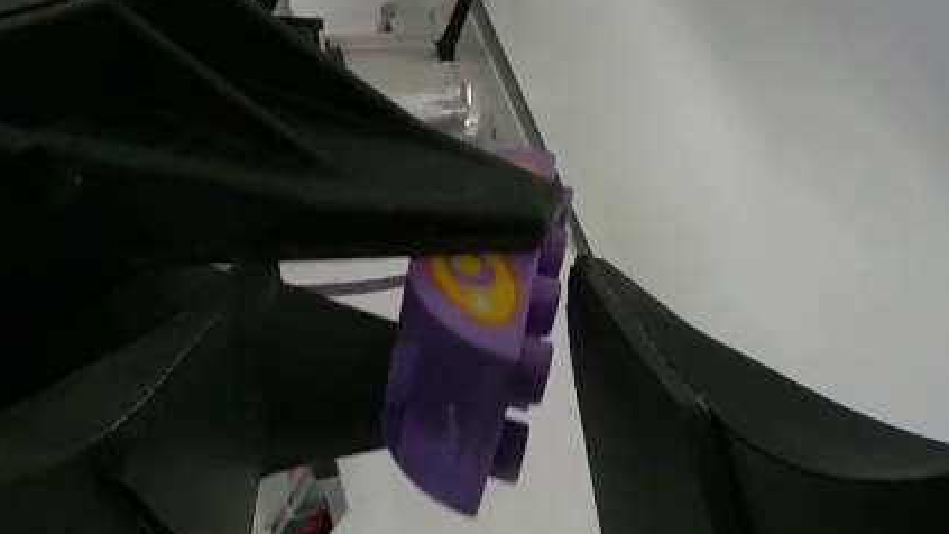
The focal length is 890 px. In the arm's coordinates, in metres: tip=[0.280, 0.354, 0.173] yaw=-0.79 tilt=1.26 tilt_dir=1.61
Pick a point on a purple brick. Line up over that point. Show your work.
Purple brick: at (478, 369)
Where the gripper would land: (423, 271)
Gap right in the picture ≈ 0.029 m
Gap up in the picture ≈ -0.005 m
Picture right, in the arm's axes = (cos(yaw), sin(yaw)) = (cos(-0.79), sin(-0.79)) = (0.704, -0.710)
Picture up, in the arm's axes = (-sin(yaw), cos(yaw)) = (0.710, 0.704)
Move = gap right × picture right + gap up × picture up = 0.029 × (0.704, -0.710) + (-0.005) × (0.710, 0.704) = (0.017, -0.024) m
New position = tip + move = (0.280, 0.354) + (0.017, -0.024) = (0.297, 0.330) m
Distance to move = √(0.017² + (-0.024)²) = 0.029 m
Lined up to begin with (within 0.02 m)? 0.029 ≥ 0.02, so no
